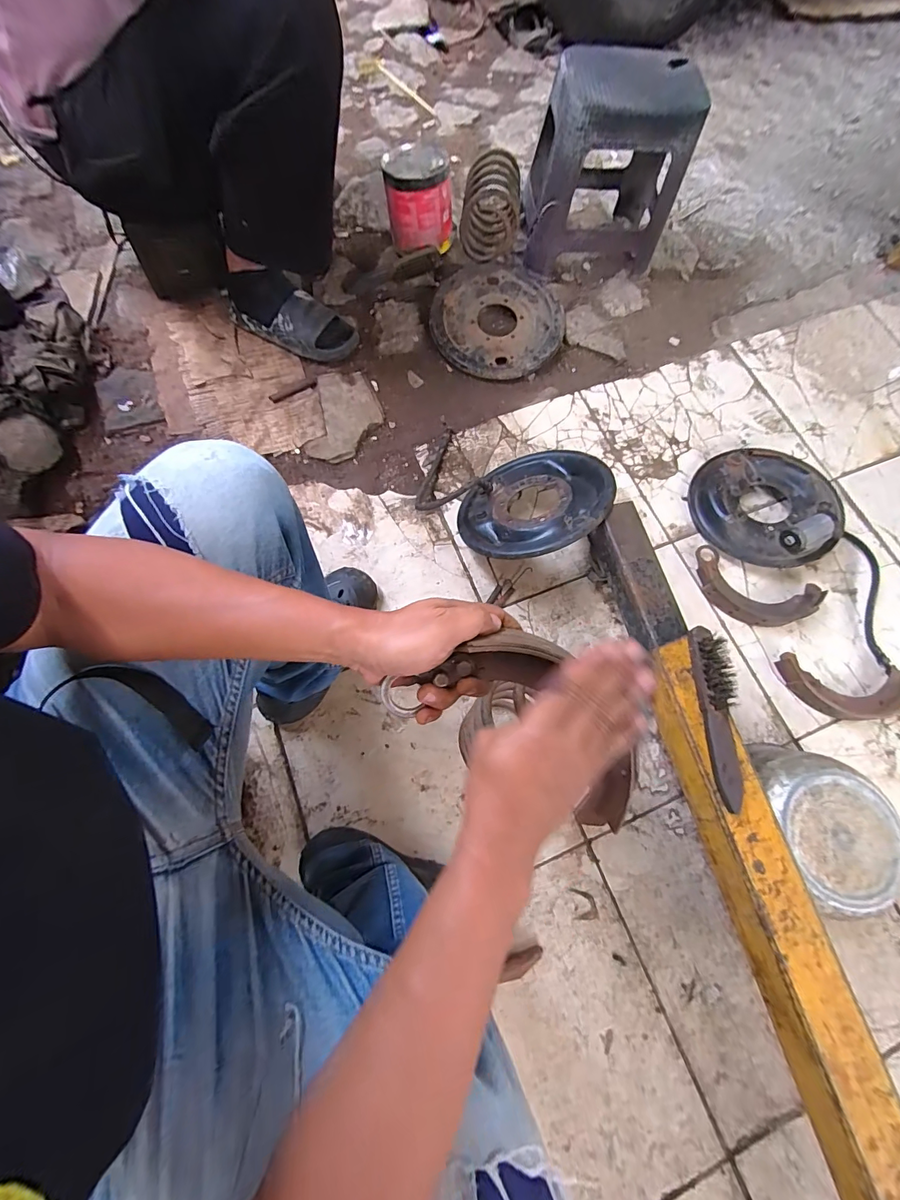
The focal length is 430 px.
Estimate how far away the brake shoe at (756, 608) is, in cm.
80.8
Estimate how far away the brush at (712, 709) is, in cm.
56.1
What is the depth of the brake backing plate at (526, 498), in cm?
75.3
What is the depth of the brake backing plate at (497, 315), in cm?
100.1
